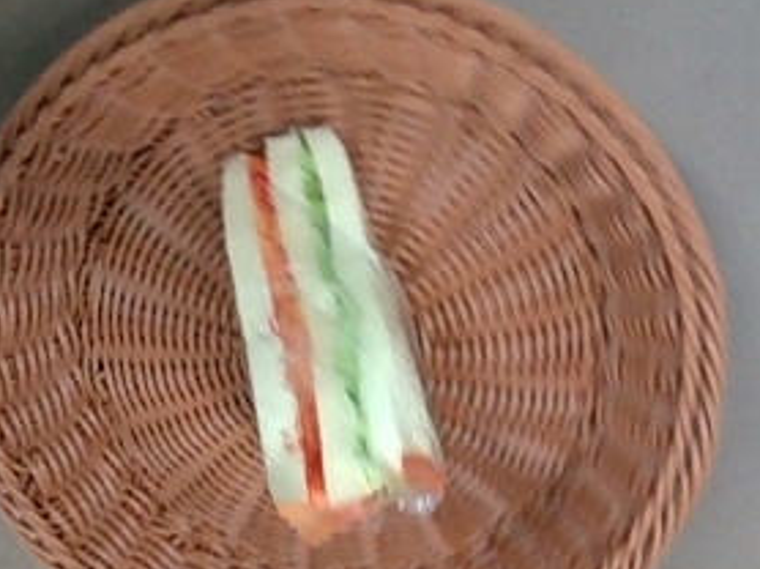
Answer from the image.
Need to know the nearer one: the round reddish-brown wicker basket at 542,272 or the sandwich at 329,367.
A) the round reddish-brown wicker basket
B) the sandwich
B
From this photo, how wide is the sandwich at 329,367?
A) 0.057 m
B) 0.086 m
A
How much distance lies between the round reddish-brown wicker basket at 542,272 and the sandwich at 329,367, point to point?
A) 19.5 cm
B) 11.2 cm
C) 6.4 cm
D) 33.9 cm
B
